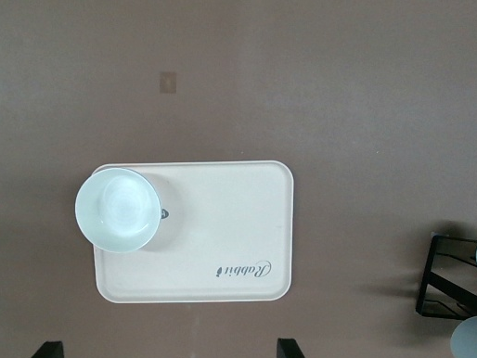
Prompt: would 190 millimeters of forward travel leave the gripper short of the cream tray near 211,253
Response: Yes.

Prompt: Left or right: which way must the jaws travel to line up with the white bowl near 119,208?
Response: left

